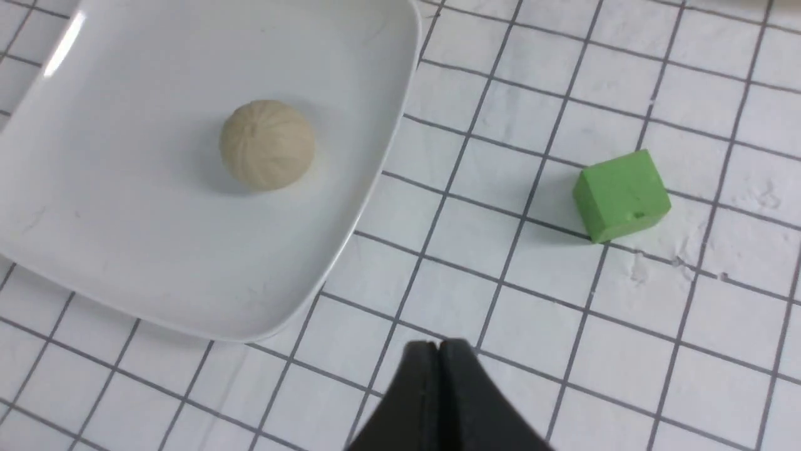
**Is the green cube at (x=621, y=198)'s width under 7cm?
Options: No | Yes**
Yes

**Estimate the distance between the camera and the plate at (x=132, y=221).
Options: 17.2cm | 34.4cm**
34.4cm

